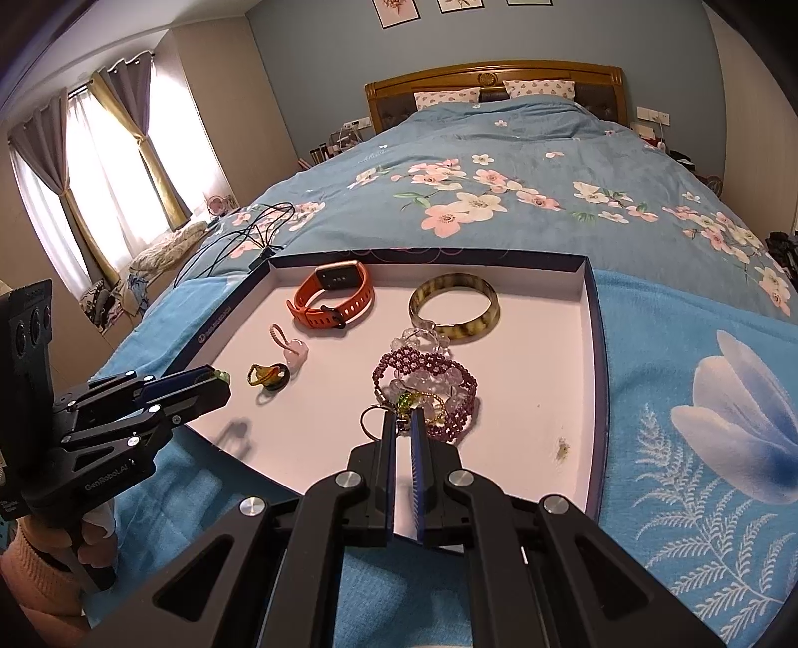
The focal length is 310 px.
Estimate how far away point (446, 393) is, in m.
0.154
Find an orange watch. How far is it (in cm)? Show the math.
Pixel: (342, 275)
Edge pixels: (306, 326), (362, 264)
Span in the image = √((362 - 306)² + (326 - 264)²) = 84 px
Physical span ≈ 6.8 cm
Depth = focal length × physical span / span in the image = 310 × 6.8 / 84 = 25.1 cm
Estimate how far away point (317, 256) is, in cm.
27.2
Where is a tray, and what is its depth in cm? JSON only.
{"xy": [538, 370], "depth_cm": 16.3}
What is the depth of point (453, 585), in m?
0.099
